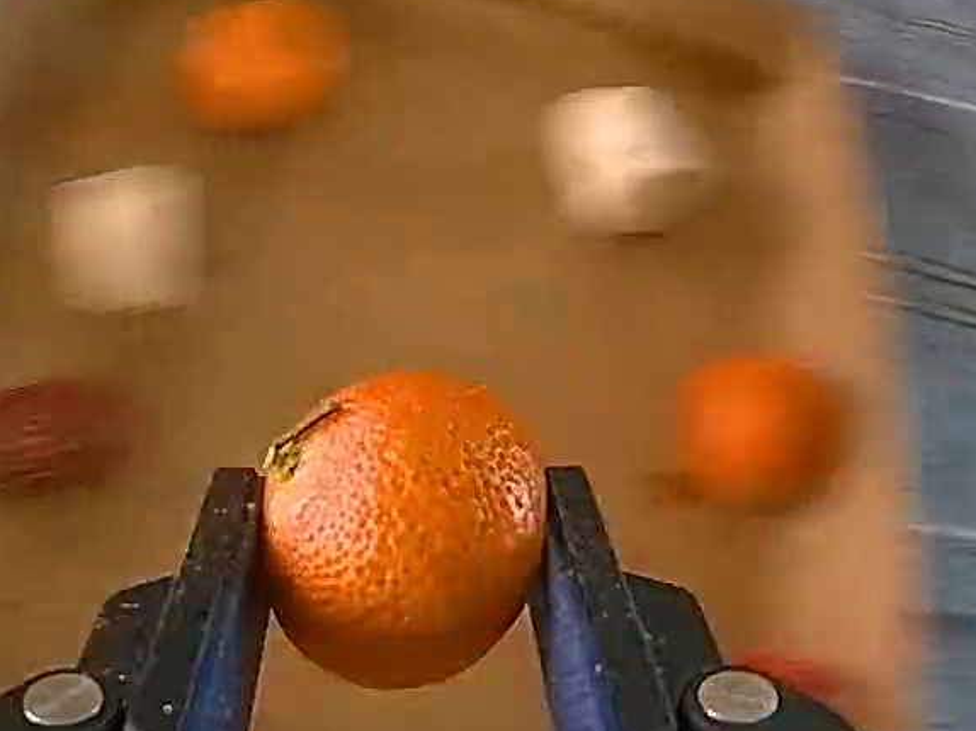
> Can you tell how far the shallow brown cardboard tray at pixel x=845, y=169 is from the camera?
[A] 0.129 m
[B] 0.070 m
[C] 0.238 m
[C]
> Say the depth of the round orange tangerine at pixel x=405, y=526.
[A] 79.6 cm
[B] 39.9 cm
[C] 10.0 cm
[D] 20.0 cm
[C]
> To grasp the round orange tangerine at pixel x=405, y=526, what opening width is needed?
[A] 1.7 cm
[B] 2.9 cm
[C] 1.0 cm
[B]
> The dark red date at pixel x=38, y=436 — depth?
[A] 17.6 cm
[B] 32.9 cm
[A]
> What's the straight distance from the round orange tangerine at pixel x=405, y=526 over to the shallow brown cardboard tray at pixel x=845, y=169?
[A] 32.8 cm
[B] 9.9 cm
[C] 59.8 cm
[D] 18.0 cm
[D]
